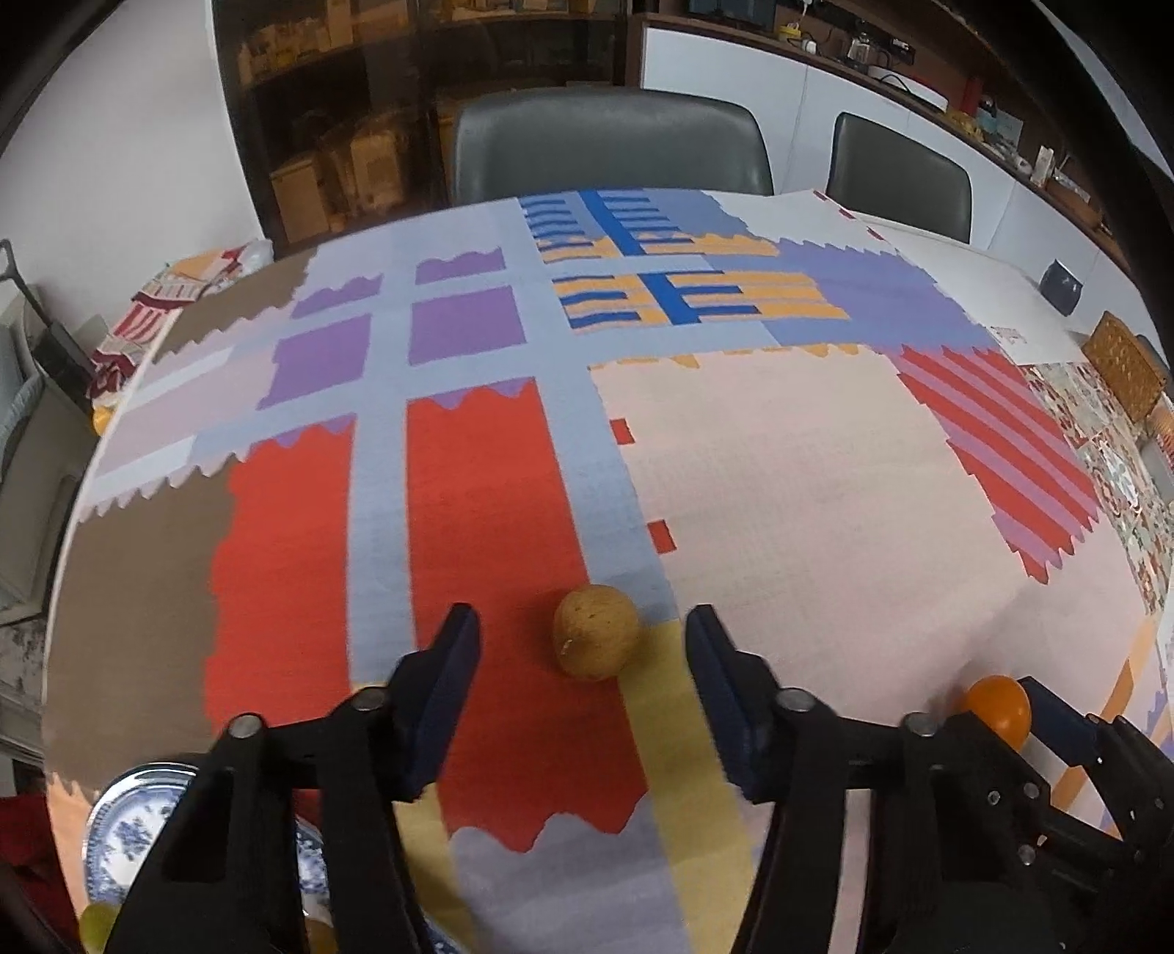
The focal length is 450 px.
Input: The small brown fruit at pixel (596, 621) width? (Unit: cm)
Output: 2.4
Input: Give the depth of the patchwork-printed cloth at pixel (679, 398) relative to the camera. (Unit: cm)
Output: 19.5
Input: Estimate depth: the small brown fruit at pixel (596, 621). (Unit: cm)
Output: 11.7
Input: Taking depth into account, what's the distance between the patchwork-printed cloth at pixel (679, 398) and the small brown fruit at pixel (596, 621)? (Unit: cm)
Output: 11.7
